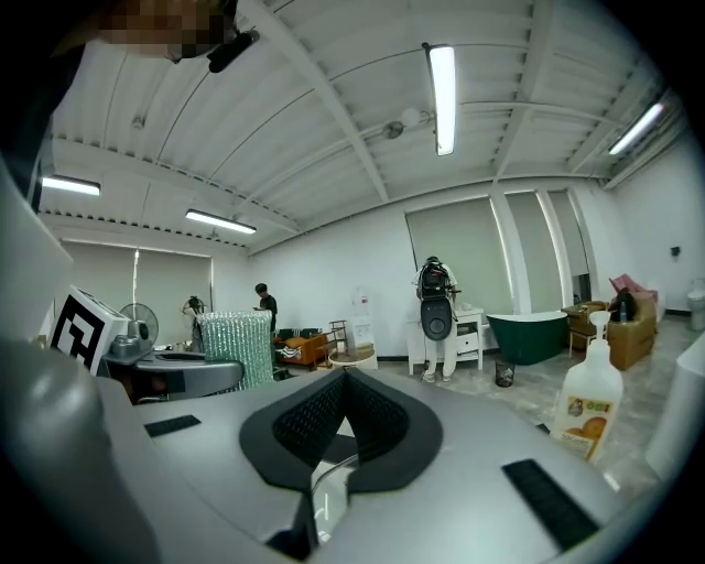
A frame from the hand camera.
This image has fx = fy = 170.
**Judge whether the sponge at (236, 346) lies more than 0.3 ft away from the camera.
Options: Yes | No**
Yes

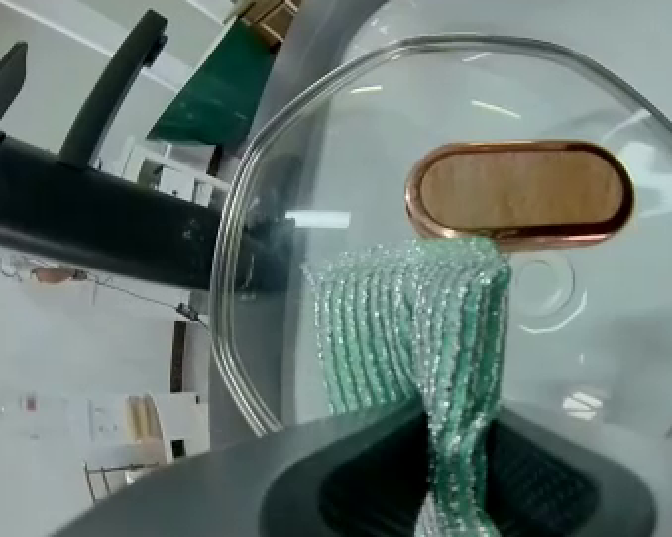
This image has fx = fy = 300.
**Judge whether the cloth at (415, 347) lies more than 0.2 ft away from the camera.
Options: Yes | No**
Yes

